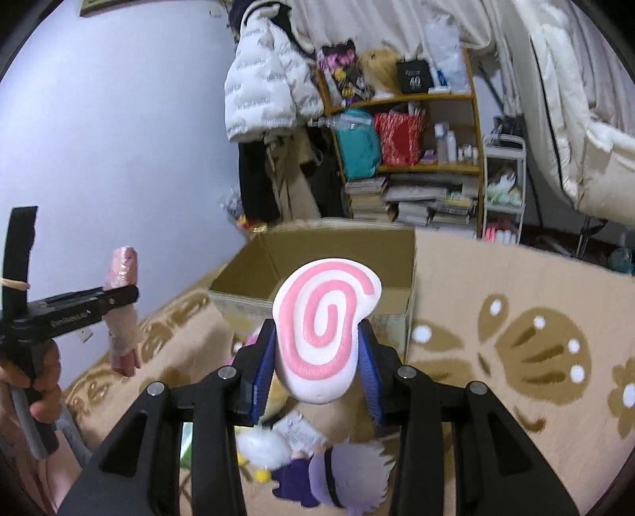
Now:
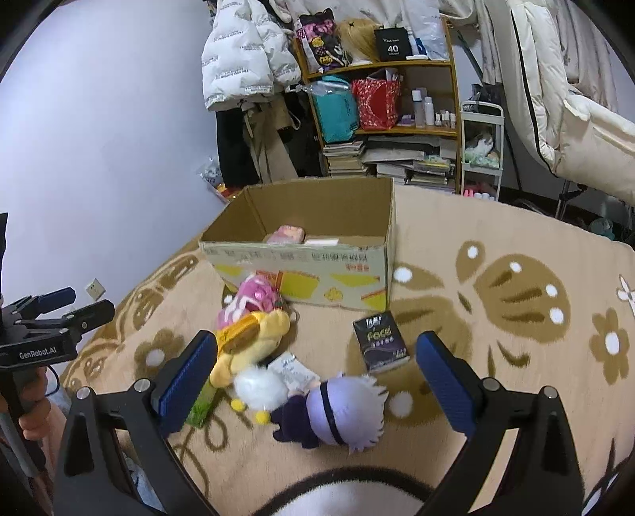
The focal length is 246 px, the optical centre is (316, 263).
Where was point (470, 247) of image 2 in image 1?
[494, 301]
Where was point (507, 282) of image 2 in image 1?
[530, 339]
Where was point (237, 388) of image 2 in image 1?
[240, 445]
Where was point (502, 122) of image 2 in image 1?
[524, 157]
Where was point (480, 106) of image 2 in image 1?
[502, 141]
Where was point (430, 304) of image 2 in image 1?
[449, 367]
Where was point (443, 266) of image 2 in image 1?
[464, 324]
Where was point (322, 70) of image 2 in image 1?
[344, 103]
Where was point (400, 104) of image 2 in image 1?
[423, 139]
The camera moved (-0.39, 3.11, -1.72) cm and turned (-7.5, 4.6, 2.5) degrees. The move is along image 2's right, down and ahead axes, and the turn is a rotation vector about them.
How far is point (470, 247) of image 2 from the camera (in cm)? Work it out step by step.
Same point in image 1: (494, 301)
Lens distortion: too large to triangulate
Depth by eye ≈ 33.4 cm
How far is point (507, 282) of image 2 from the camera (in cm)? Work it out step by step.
Same point in image 1: (530, 339)
Lens distortion: too large to triangulate
Depth by eye ≈ 26.6 cm
